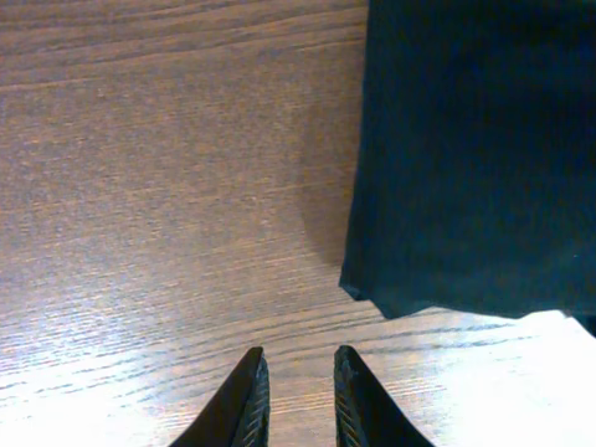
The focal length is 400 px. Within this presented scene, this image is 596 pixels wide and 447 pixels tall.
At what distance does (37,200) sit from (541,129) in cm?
23.1

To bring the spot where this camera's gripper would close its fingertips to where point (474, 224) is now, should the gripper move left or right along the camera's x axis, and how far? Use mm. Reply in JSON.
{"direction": "right", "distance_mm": 76}

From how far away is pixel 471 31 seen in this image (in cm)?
16.8

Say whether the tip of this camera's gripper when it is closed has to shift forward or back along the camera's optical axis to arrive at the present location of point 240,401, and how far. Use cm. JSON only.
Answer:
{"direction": "back", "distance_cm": 2.8}

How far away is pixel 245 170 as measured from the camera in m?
0.192

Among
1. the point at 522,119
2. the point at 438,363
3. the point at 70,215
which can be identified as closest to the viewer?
the point at 522,119

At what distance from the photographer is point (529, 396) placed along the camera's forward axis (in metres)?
0.234

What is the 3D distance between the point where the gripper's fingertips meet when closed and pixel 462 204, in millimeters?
113

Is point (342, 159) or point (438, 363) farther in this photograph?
point (438, 363)

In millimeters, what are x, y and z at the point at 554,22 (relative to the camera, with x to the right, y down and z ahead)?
(111, -87, 171)

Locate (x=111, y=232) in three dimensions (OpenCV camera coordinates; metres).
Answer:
(-0.091, 0.005, 0.197)

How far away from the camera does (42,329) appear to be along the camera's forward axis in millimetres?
209

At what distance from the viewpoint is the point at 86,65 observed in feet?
0.582

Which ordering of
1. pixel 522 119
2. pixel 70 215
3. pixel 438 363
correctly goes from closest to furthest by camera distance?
1. pixel 522 119
2. pixel 70 215
3. pixel 438 363

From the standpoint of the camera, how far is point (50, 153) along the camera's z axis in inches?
7.34

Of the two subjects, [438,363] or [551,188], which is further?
[438,363]

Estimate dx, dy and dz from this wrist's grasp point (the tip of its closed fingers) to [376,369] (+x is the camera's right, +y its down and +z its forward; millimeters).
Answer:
(43, 48, 129)

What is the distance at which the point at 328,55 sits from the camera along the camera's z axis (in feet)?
0.593

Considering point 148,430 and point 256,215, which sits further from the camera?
point 148,430

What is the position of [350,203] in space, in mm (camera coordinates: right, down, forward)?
(26, -10, 199)

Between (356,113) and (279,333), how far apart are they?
0.119 meters

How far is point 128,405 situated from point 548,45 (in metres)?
0.273

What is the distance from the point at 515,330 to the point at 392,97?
0.150 metres

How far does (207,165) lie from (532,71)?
14.9cm

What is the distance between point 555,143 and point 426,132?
0.058m

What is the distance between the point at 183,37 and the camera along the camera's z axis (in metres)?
0.176

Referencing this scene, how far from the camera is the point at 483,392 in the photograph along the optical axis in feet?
0.760
